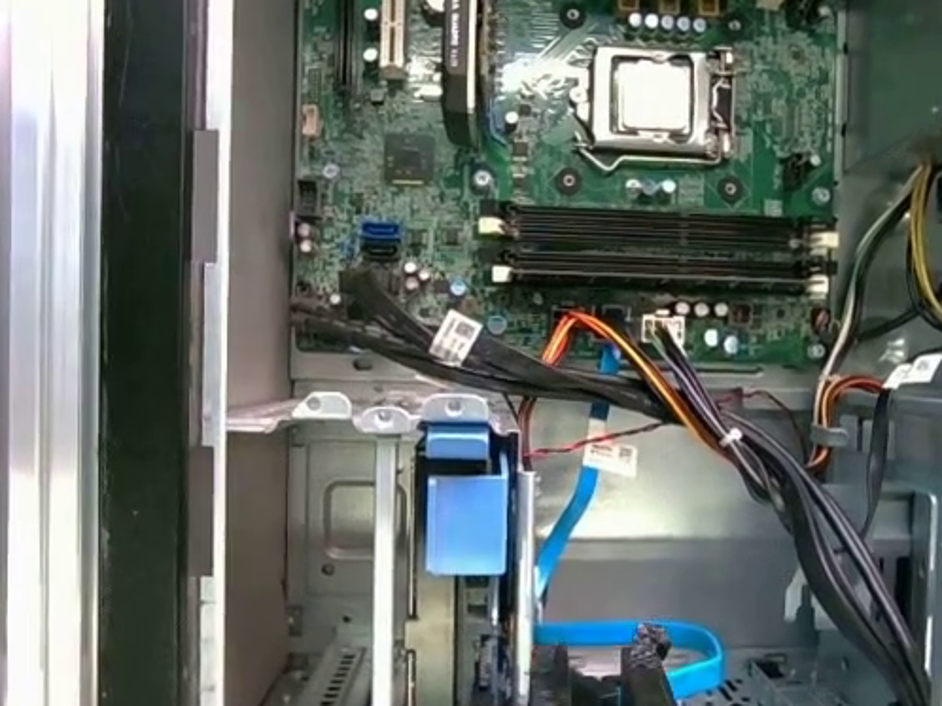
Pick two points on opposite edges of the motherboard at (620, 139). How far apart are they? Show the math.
Physical size ≈ 24.2 cm
Endpoints: (297, 132), (832, 144)
Apparent size = √((832 - 297)² + (144 - 132)²) = 535 px
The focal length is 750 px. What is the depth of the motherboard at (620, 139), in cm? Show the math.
Depth = focal length × physical size / apparent size = 750 × 24.2 / 535 = 33.9 cm
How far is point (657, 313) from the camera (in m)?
0.321
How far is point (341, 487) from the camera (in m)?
0.347
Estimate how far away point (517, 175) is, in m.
0.335
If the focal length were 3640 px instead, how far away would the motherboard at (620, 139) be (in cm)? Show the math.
Depth = focal length × physical size / apparent size = 3640 × 24.2 / 535 = 164.7 cm
